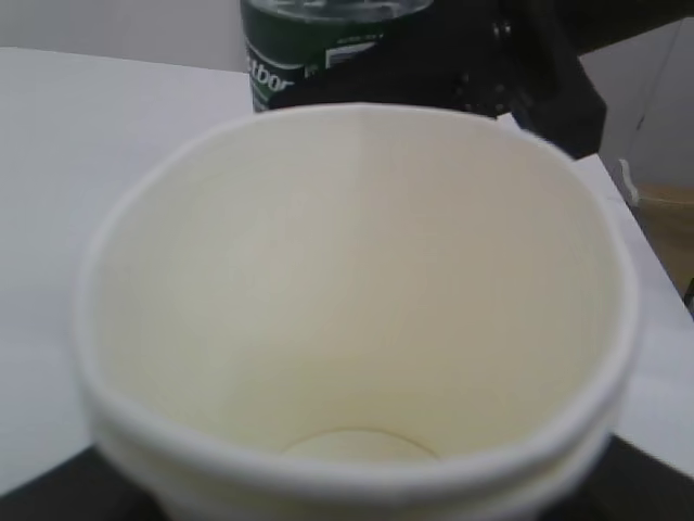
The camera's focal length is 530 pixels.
> Quick one: depth of the spot at pixel 683,139?
(A) 1.70 m (B) 1.05 m
A
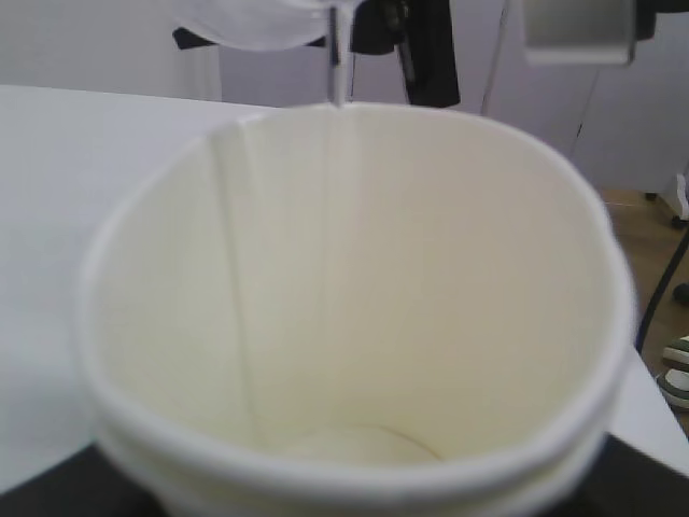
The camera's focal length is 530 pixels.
> Quick one: depth of the spot at pixel 62,221?
(A) 0.14 m (B) 0.28 m (C) 0.57 m
B
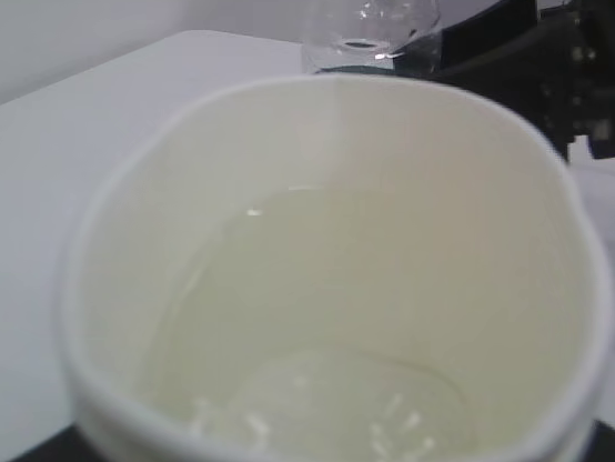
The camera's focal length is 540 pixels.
> Quick one: depth of the spot at pixel 38,305?
(A) 0.61 m (B) 1.02 m (C) 0.23 m (D) 0.37 m
C
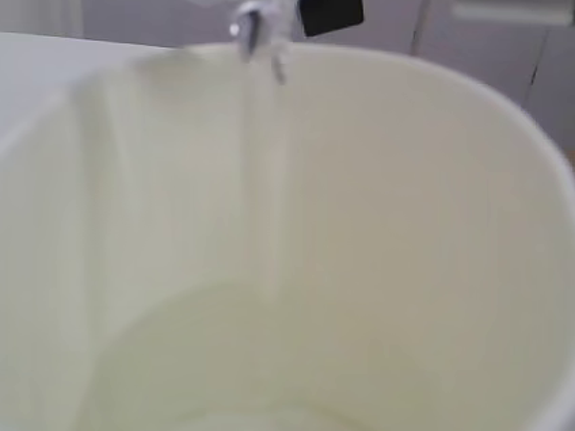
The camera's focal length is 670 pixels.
> Quick one: depth of the spot at pixel 68,26?
(A) 5.66 m (B) 1.29 m (C) 2.70 m
B
